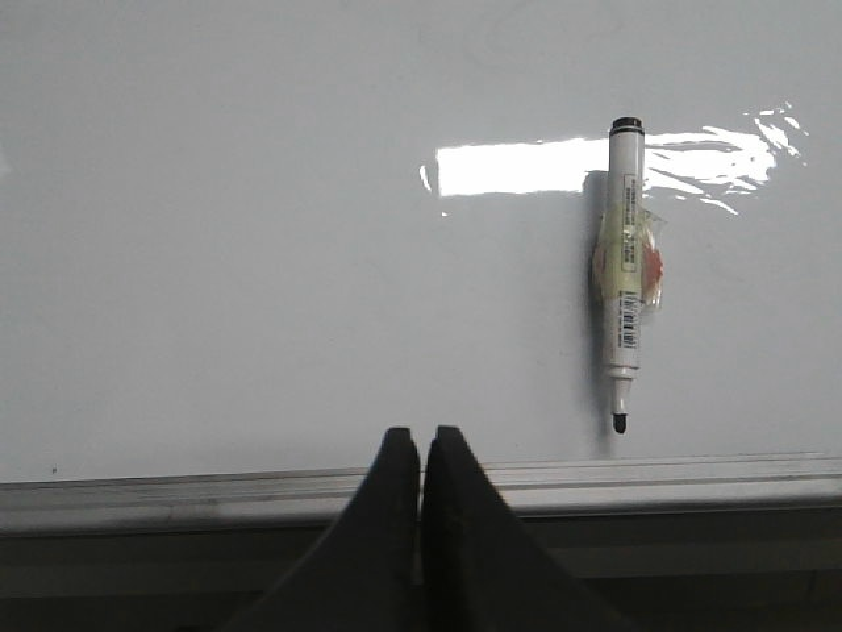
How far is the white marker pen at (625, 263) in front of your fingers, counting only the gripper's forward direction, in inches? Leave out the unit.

6.4

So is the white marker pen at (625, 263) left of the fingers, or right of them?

right

